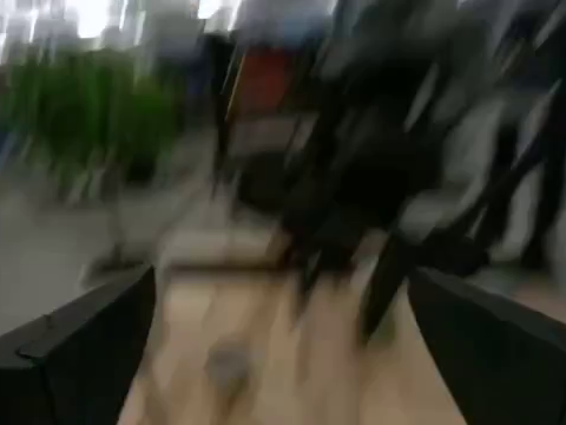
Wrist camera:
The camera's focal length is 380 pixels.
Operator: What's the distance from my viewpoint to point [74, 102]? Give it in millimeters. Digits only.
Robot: 426
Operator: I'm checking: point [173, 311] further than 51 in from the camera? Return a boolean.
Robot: false
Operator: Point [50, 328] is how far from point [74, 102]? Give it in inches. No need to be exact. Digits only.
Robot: 17
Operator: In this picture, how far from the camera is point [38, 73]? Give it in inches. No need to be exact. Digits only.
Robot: 16
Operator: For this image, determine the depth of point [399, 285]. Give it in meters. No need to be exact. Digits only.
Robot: 0.27
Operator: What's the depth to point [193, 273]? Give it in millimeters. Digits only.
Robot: 813
